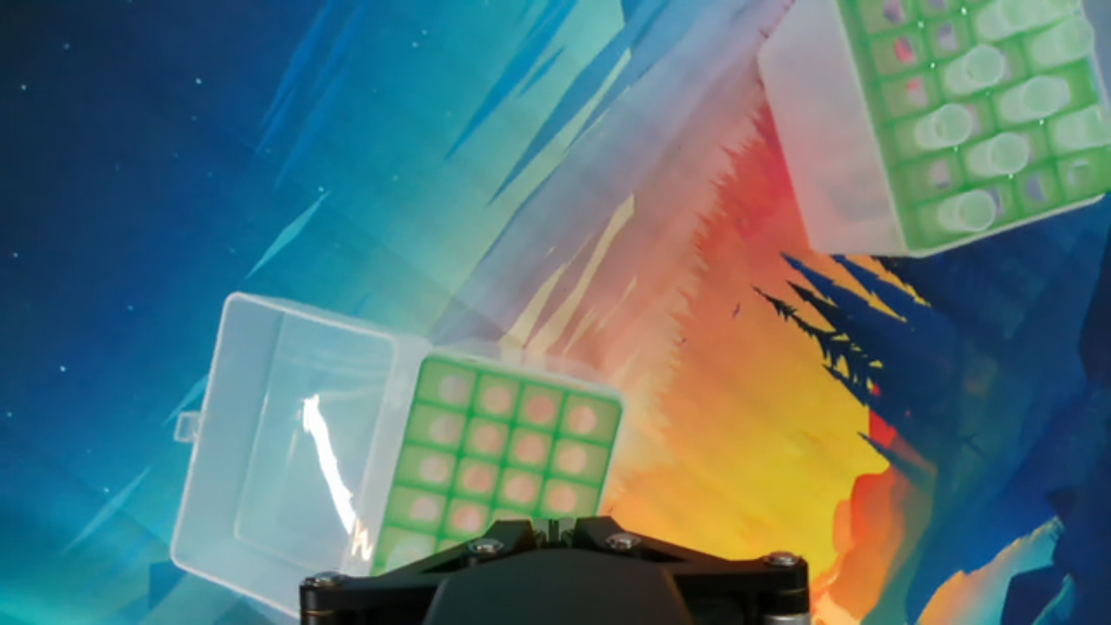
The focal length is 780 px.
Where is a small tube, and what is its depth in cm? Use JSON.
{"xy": [1038, 96], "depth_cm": 30.5}
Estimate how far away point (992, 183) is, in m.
0.308
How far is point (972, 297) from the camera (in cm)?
45.3
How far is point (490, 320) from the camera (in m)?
0.449
